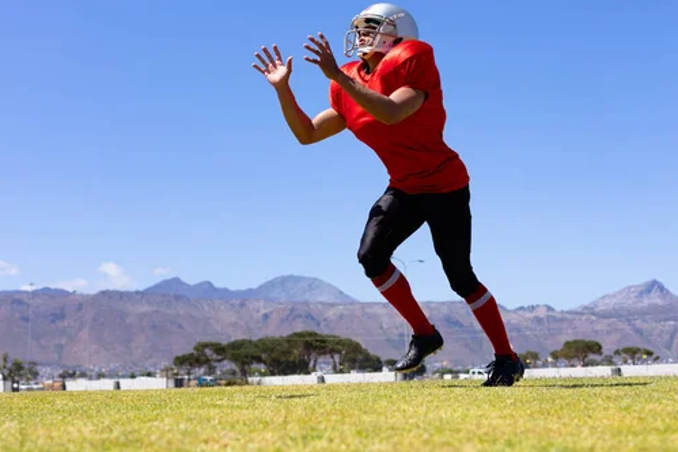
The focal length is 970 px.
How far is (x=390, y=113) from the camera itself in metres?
7.62

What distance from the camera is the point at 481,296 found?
898cm

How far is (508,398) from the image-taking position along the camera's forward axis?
691 cm

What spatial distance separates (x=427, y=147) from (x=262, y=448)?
4.55 meters

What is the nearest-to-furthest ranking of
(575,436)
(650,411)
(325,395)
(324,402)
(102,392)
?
(575,436) < (650,411) < (324,402) < (325,395) < (102,392)

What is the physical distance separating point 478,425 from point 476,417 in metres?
0.45

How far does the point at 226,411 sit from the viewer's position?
6.26m

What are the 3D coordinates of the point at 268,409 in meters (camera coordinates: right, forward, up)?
(-0.46, 6.40, -1.20)

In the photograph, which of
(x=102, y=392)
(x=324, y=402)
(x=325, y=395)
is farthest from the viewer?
(x=102, y=392)

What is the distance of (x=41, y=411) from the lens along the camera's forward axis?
6.92 meters

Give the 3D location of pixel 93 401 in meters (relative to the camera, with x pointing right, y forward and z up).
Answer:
(-2.09, 8.35, -1.49)

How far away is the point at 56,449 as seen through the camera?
452 centimetres

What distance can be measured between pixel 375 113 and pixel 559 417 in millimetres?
3064

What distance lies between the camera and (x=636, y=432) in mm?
4673

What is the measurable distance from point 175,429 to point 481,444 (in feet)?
5.62

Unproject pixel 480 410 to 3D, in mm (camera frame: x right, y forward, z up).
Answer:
(854, 5871, -1116)

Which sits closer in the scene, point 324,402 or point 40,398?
point 324,402

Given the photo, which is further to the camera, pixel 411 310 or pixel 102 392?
pixel 102 392

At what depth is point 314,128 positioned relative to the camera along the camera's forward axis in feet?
29.4

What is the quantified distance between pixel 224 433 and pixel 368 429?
2.38 feet

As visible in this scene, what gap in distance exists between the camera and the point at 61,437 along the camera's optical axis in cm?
498

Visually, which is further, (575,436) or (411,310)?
(411,310)

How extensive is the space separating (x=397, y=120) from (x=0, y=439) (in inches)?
156
